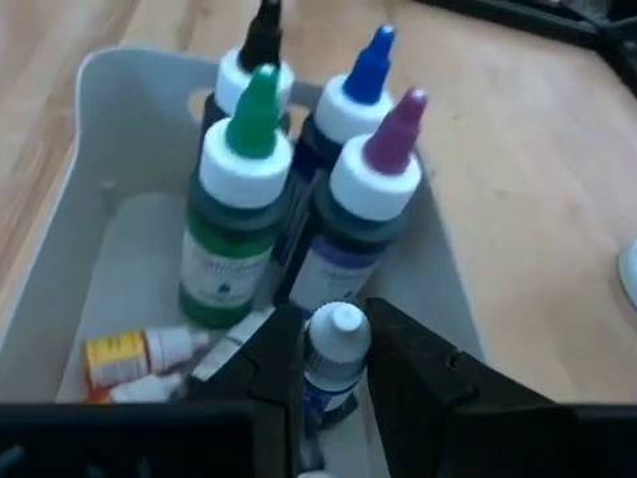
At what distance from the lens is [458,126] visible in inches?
14.32

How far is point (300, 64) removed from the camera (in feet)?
1.16

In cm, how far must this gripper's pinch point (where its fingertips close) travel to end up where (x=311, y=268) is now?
5.7

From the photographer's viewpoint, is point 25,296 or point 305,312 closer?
point 25,296

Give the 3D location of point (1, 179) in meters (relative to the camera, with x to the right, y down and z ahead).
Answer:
(-0.162, -0.030, 0.208)

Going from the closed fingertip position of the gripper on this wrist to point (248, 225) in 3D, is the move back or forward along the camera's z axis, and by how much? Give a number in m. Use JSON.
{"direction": "forward", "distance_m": 0.027}

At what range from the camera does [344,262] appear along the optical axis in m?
0.16

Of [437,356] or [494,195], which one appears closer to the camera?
[437,356]

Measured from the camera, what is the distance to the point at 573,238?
31.7 centimetres

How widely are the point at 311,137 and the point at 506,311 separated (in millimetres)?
165

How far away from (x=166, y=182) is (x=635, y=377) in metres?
0.28

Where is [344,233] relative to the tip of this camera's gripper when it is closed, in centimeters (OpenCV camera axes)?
(0.5, -2.1, 3.4)

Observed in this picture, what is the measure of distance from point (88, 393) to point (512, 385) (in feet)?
0.49

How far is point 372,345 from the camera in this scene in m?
0.09

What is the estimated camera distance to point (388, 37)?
143mm

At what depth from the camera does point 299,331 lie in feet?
0.28

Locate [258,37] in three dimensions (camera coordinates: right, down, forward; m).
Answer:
(-0.020, -0.066, 0.140)

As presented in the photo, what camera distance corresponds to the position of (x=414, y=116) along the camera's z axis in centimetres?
12.2

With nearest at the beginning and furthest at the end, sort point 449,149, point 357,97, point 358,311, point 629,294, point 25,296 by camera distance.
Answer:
1. point 358,311
2. point 25,296
3. point 357,97
4. point 629,294
5. point 449,149

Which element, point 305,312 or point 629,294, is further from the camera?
point 629,294

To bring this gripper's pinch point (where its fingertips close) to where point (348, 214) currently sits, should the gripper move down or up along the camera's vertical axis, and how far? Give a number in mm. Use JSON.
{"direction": "up", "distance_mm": 27}

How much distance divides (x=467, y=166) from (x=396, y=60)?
0.454 feet

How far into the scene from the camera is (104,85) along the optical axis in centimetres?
16.6

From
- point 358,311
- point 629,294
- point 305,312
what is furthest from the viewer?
point 629,294

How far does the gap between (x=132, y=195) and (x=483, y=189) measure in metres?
0.24

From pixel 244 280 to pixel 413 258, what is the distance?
0.07 metres

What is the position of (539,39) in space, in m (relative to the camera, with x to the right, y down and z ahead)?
(0.268, -0.244, 0.537)
